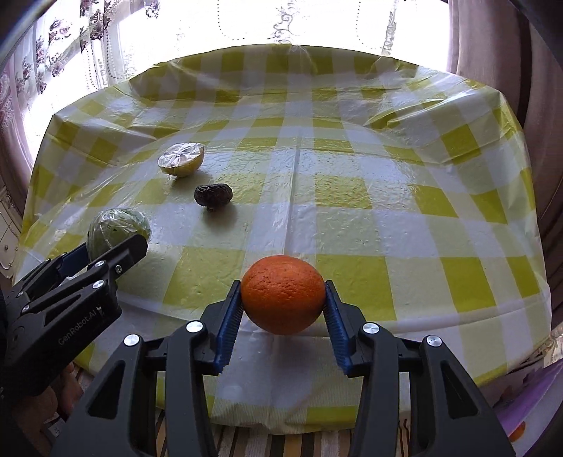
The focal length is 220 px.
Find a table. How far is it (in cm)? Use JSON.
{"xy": [387, 183], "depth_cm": 22.9}
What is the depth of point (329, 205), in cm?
20.4
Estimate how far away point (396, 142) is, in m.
0.310
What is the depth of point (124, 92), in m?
0.384
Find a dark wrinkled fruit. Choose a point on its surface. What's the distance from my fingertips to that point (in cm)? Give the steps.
Where the fingertips would meet: pixel (285, 293), depth ≈ 12.9 cm
Dark wrinkled fruit: pixel (214, 196), depth ≈ 18.2 cm
Forward = object depth - fingertip depth = 18.2 - 12.9 = 5.3 cm
Right of the fingertips ≈ -6.2 cm
Down from the fingertips ≈ -6.9 cm
Distance = √(forward² + right² + down²) = √(5.3² + (-6.2)² + (-6.9)²) = 10.7 cm
